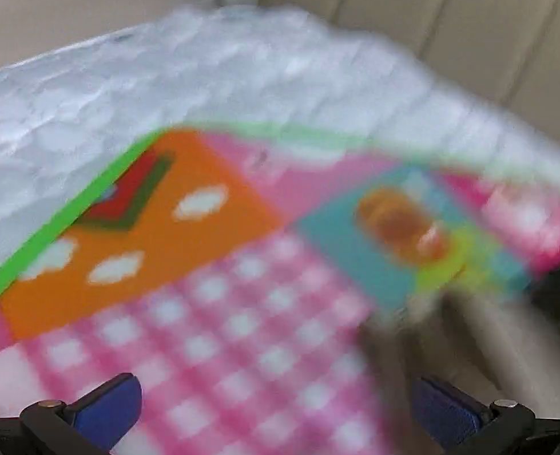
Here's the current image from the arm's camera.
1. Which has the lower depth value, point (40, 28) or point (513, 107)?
point (513, 107)
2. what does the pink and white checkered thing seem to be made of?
It seems to be made of soft fabric.
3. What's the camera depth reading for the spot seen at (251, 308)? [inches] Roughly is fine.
about 9 inches
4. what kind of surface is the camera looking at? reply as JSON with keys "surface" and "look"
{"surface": "white quilted padding with a colorful patchwork-print cloth on it", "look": "soft and blurry"}
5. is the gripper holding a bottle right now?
No, there's no bottle between the gripper's fingers.
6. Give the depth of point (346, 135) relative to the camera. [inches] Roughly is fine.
about 16 inches
